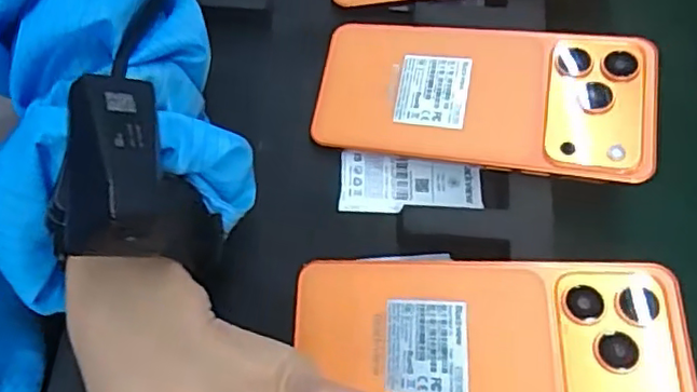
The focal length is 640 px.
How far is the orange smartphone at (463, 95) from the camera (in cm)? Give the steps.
Opposite edges: (319, 86), (659, 113)
Actual size across the line of sight: about 17.5 cm
Apparent size = sqrt((659 - 319)^2 + (113 - 86)^2) = 341 px
Depth = focal length * actual size / apparent size = 640 * 17.5 / 341 = 32.8 cm
